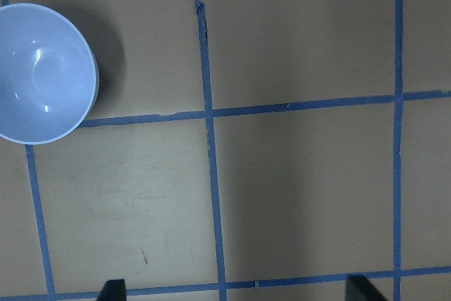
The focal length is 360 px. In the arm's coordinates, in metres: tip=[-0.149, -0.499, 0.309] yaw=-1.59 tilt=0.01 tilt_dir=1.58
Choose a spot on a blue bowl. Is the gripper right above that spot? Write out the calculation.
Blue bowl: pixel (29, 69)
Spot straight below the gripper: (219, 172)
Gap right in the picture ≈ -0.236 m
Gap up in the picture ≈ 0.138 m
Picture right, in the arm's axes = (cos(yaw), sin(yaw)) = (cos(-1.59), sin(-1.59)) = (-0.019, -1.000)
Picture up, in the arm's axes = (-sin(yaw), cos(yaw)) = (1.000, -0.019)
Move = gap right · picture right + gap up · picture up = -0.236 · (-0.019, -1.000) + 0.138 · (1.000, -0.019) = (0.142, 0.233) m
New position = tip + move = (-0.149, -0.499) + (0.142, 0.233) = (-0.007, -0.266) m
Length of the move = √(0.142² + 0.233²) = 0.273 m
Lined up (within 0.02 m)? 0.273 ≥ 0.02, so no
